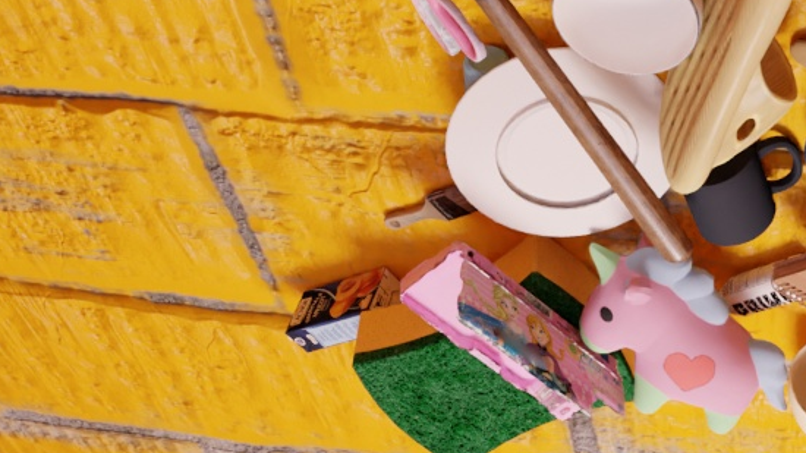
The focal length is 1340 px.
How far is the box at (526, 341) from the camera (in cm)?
124.3
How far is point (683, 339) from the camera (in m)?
1.192
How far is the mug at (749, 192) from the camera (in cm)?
115.3
